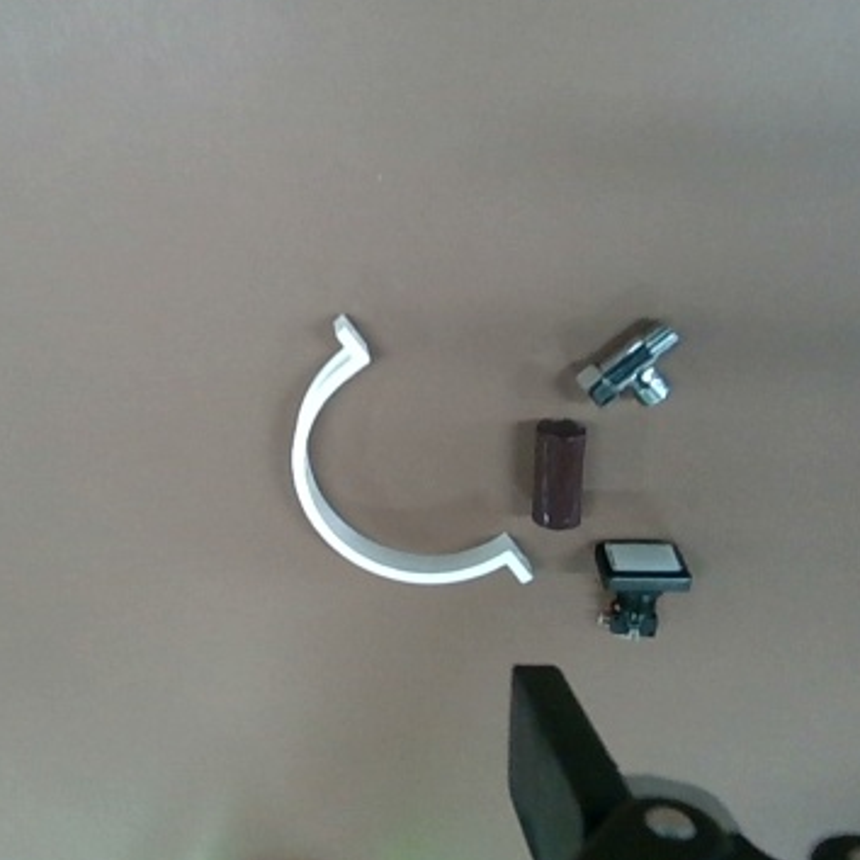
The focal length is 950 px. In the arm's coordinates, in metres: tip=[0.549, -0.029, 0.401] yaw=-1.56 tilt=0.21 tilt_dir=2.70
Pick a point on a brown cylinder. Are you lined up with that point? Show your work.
Brown cylinder: pixel (562, 438)
Spot straight below the gripper: (335, 282)
Error right in the image ≈ 0.131 m
Error up in the image ≈ -0.086 m
Image right, in the arm's axes = (cos(yaw), sin(yaw)) = (cos(-1.56), sin(-1.56)) = (0.011, -1.000)
Image up, in the arm's axes = (-sin(yaw), cos(yaw)) = (1.000, 0.011)
Move = error right × image right + error up × image up = 0.131 × (0.011, -1.000) + (-0.086) × (1.000, 0.011) = (-0.085, -0.132) m
Target = tip + move = (0.549, -0.029) + (-0.085, -0.132) = (0.464, -0.161) m
Length of the move = √((-0.085)² + (-0.132)²) = 0.157 m
Lined up (within 0.02 m)? 0.157 ≥ 0.02, so no
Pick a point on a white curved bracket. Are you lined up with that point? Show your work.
White curved bracket: pixel (385, 559)
Spot straight below the gripper: (335, 282)
Error right in the image ≈ 0.030 m
Error up in the image ≈ -0.174 m
Image right, in the arm's axes = (cos(yaw), sin(yaw)) = (cos(-1.56), sin(-1.56)) = (0.011, -1.000)
Image up, in the arm's axes = (-sin(yaw), cos(yaw)) = (1.000, 0.011)
Move = error right × image right + error up × image up = 0.030 × (0.011, -1.000) + (-0.174) × (1.000, 0.011) = (-0.174, -0.032) m
Target = tip + move = (0.549, -0.029) + (-0.174, -0.032) = (0.375, -0.061) m
Length of the move = √((-0.174)² + (-0.032)²) = 0.177 m
Lined up (within 0.02 m)? 0.177 ≥ 0.02, so no
